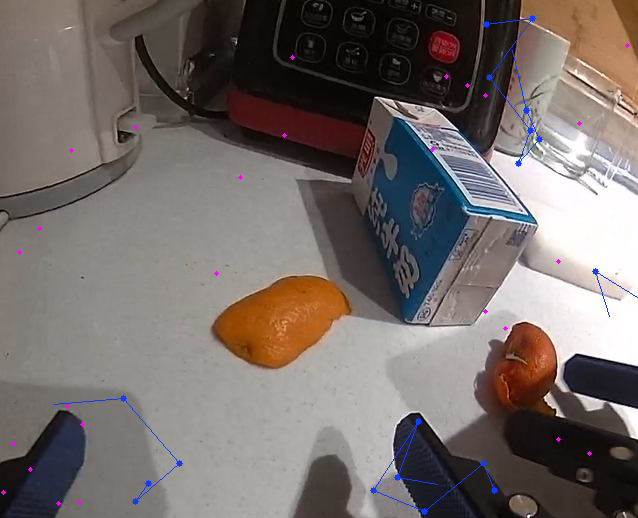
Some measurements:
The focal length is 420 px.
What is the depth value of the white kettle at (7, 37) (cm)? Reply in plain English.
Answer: It's 13.1 cm away.
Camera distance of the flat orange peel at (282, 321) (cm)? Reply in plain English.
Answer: Around 16.0 cm.
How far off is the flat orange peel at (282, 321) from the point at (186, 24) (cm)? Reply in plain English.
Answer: approx 23.4 cm
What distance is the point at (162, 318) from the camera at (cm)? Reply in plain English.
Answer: Depth: 15.9 cm.
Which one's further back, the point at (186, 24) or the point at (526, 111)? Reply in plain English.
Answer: The point at (526, 111) is the farther one.
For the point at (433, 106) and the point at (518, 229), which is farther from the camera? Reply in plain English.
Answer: The point at (433, 106) is the more distant one.
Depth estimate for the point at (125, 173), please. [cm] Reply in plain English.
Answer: Depth: 23.1 cm.
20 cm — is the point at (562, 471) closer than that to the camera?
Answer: Yes
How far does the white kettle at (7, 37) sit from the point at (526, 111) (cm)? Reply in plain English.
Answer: Approximately 40.5 cm.
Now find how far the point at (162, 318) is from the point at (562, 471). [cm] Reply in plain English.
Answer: Looks like 15.9 cm.
